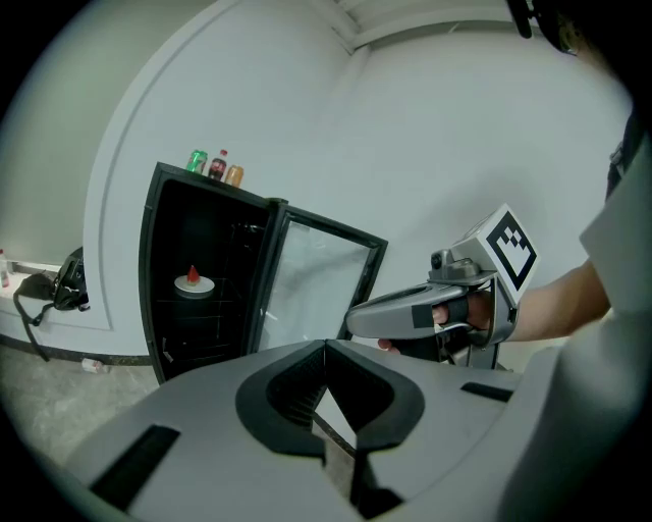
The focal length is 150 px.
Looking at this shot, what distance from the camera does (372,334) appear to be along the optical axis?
0.437ft

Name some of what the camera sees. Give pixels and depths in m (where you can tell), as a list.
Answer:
- red watermelon wedge [193,273]: 0.500 m
- bottle [216,166]: 0.460 m
- black fridge [164,266]
- black bag [51,290]

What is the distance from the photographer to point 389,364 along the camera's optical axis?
65 mm

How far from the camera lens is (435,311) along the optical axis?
11.4 cm

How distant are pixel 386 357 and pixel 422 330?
62mm

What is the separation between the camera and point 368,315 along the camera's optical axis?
0.446ft

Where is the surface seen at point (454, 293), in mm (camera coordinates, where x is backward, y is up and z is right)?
(-108, -27, 108)

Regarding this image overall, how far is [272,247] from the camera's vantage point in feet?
1.52

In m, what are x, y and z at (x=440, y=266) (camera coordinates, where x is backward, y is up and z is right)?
(-0.149, -0.005, 0.127)

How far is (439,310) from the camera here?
11.3cm

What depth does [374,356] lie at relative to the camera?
7.5 centimetres

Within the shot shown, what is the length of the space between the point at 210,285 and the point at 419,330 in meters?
0.72

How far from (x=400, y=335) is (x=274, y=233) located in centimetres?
43.4

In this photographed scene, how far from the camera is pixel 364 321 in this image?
0.14m
